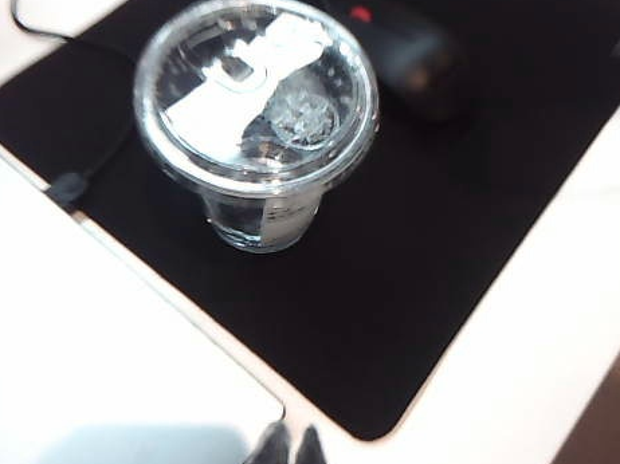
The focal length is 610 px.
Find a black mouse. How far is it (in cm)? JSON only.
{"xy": [416, 58], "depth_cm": 36.2}
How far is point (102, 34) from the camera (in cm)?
37.0
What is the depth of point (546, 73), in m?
0.407
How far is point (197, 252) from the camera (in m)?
0.322
